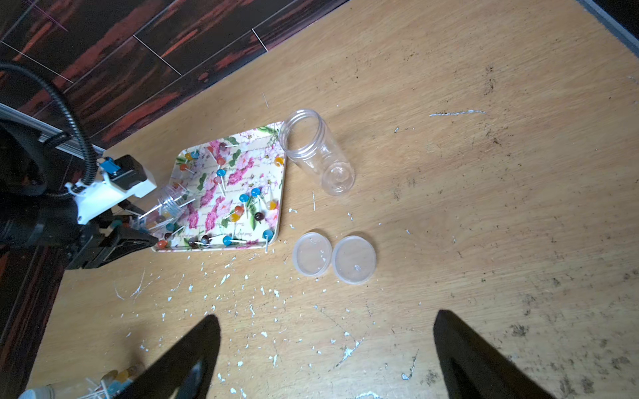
**aligned with the translucent lid at x=353, y=254 within 50 millimeters? Answer yes or no.**
No

**Please say whether the flower-print tray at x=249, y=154 lies to the right of the robot's hand. Answer yes or no.**
No

